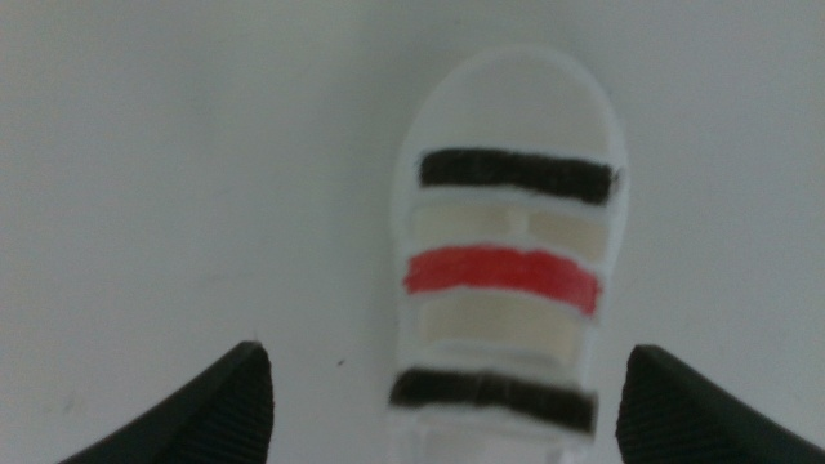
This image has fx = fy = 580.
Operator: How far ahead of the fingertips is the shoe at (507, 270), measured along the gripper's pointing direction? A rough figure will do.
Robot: I'd say 0.01 m.
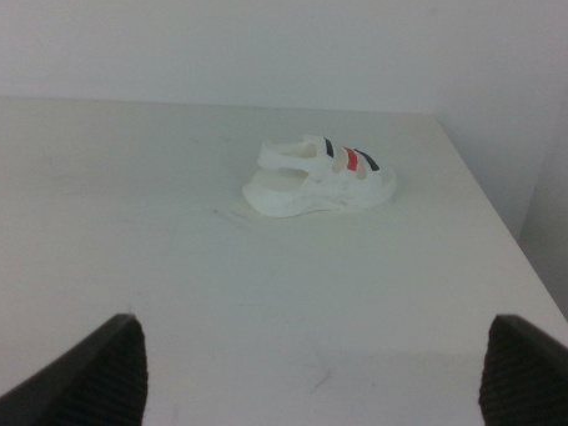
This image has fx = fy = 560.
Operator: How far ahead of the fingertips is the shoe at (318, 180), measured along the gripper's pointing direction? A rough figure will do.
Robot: I'd say 0.33 m.
